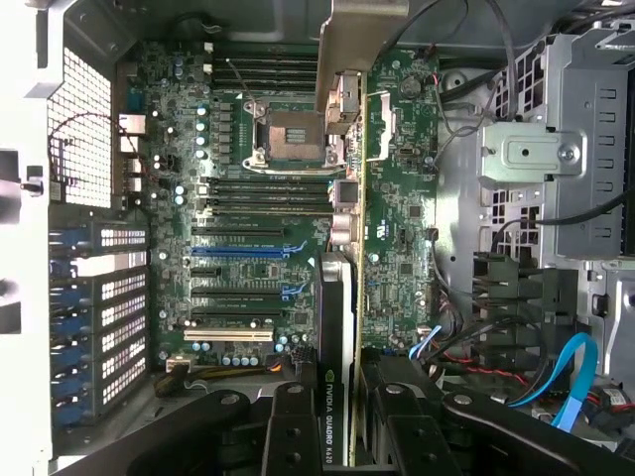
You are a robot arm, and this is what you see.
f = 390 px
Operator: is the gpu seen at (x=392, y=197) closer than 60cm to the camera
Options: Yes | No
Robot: Yes
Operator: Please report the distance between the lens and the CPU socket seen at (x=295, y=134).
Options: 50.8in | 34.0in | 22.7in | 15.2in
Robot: 15.2in
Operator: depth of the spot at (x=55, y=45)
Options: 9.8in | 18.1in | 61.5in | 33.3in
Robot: 9.8in
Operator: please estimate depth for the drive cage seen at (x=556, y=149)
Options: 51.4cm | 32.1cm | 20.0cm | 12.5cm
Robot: 32.1cm
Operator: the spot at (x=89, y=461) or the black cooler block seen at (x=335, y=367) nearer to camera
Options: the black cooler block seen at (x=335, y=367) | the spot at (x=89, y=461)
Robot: the spot at (x=89, y=461)
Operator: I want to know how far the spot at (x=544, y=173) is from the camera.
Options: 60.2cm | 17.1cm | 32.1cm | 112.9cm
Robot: 32.1cm
